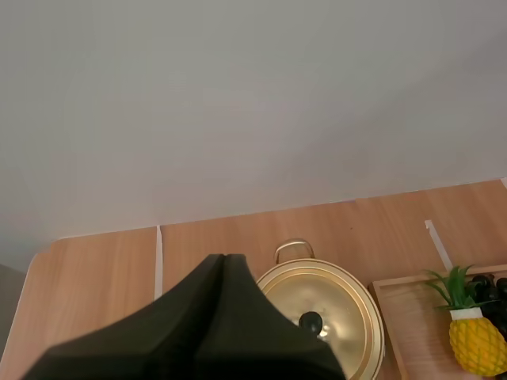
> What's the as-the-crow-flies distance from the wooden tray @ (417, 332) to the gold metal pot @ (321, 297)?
15.5 centimeters.
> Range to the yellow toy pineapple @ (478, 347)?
35.6 centimeters.
